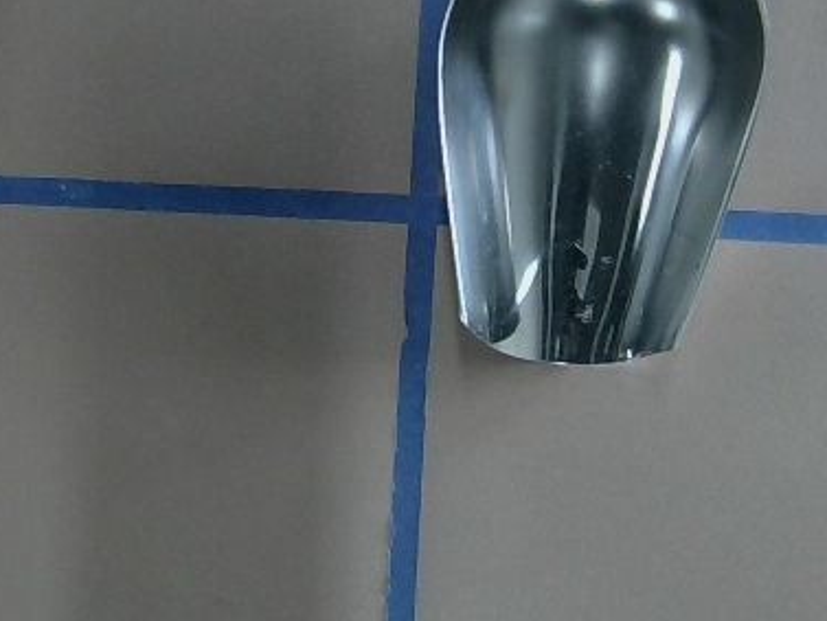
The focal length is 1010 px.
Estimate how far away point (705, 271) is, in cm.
31.9
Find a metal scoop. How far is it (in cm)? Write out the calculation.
Position in the image: (602, 44)
Endpoints: (442, 37), (762, 37)
Span in the image = 762 - 442 = 320 px
True span: about 9.5 cm
Distance = focal length * true span / span in the image = 1010 * 9.5 / 320 = 30.0 cm
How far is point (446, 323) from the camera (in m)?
0.349
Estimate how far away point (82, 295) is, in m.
0.358
